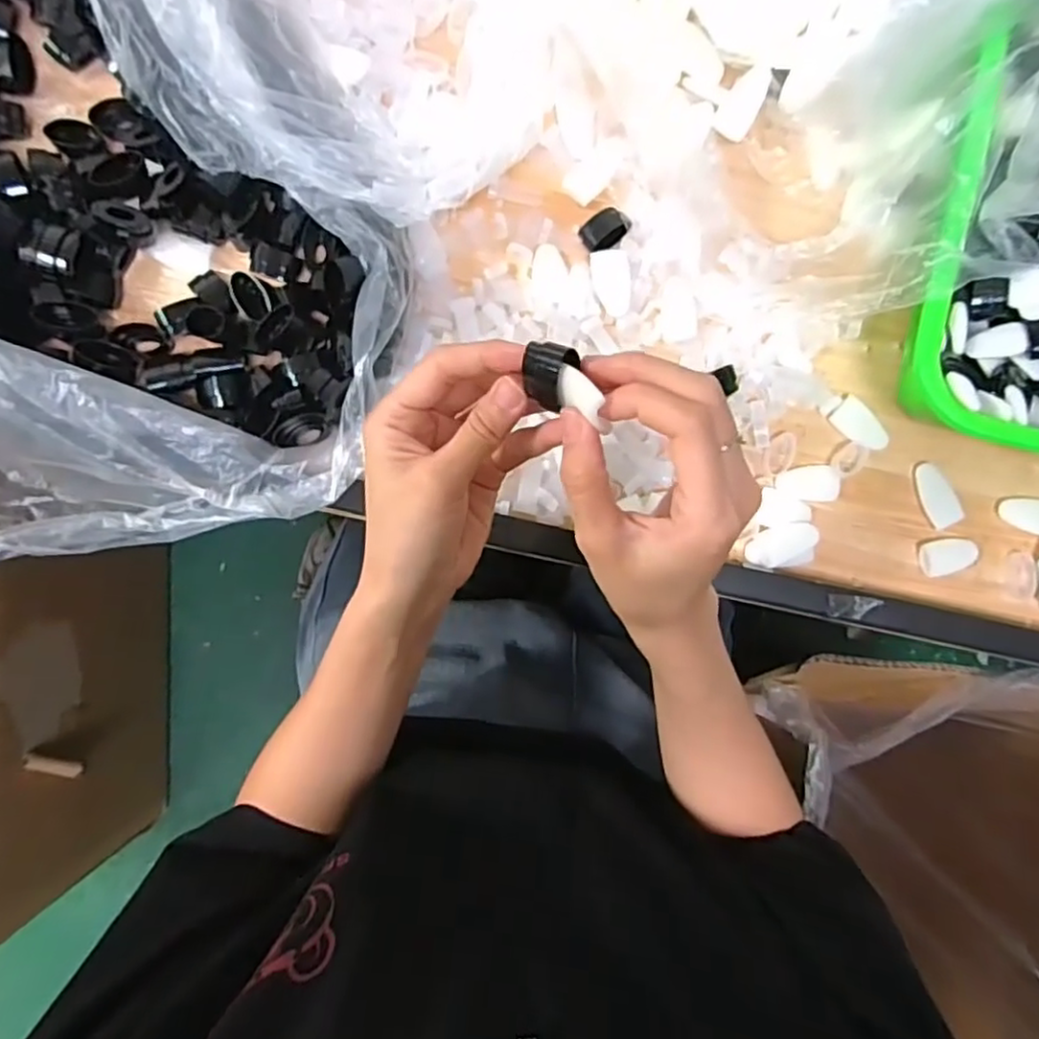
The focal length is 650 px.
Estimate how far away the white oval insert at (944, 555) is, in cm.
45.3
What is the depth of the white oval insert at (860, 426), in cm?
45.6
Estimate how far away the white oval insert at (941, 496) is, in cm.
45.4
